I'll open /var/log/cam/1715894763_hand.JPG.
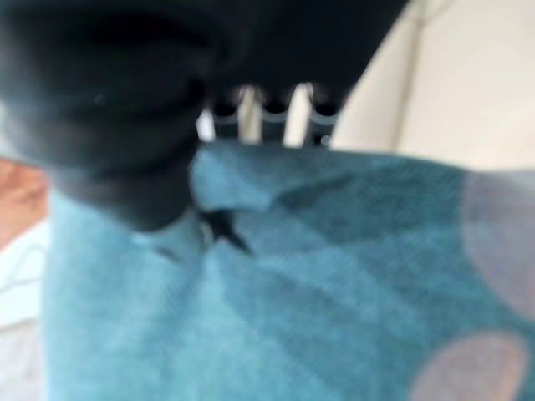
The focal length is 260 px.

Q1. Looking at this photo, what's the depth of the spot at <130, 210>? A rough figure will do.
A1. 7 cm

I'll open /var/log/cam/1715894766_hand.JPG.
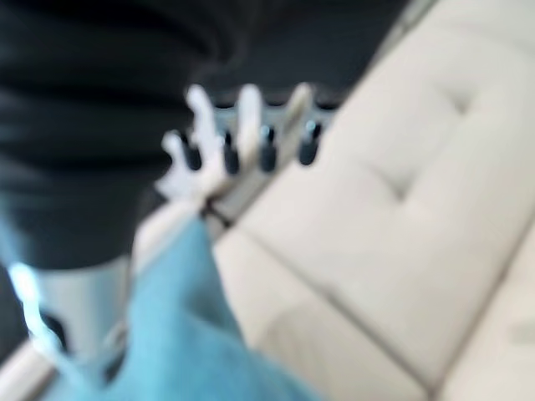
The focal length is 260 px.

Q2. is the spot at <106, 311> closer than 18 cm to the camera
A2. yes

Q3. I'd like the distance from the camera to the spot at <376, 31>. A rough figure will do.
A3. 7 cm

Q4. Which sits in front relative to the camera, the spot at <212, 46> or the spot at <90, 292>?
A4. the spot at <212, 46>

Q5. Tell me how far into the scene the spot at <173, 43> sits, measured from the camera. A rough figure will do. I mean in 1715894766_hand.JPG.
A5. 5 cm

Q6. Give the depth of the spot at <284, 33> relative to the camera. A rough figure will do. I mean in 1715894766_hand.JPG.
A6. 6 cm

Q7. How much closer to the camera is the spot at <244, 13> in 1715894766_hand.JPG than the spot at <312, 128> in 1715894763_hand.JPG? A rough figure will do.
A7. 6 cm

